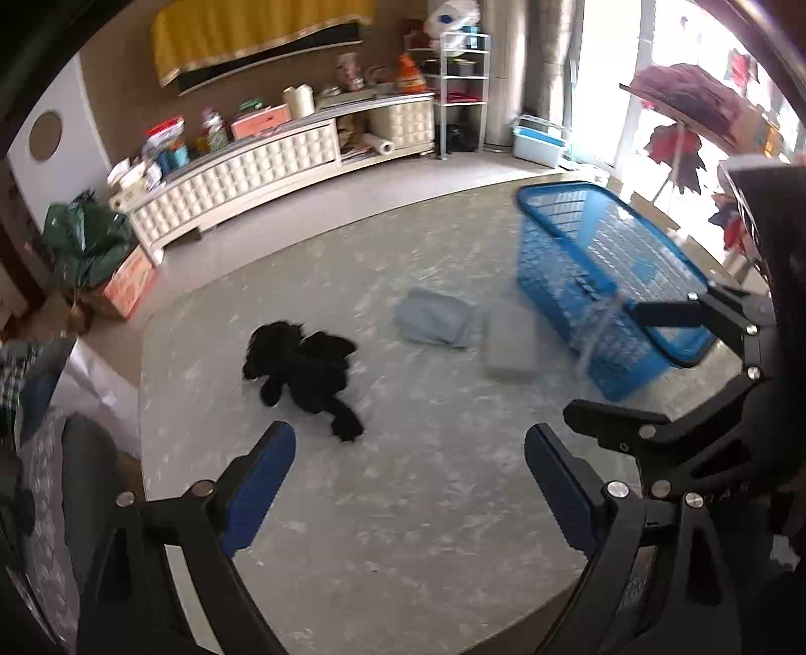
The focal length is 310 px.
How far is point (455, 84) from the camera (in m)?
1.353
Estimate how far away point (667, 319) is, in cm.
15.4
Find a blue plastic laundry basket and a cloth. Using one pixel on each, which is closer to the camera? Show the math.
Blue plastic laundry basket: pixel (594, 280), depth: about 23.4 cm
Cloth: pixel (426, 317), depth: about 37.2 cm
Compare the depths: 23.4 < 37.2
Closer: blue plastic laundry basket
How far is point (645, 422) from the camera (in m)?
0.095
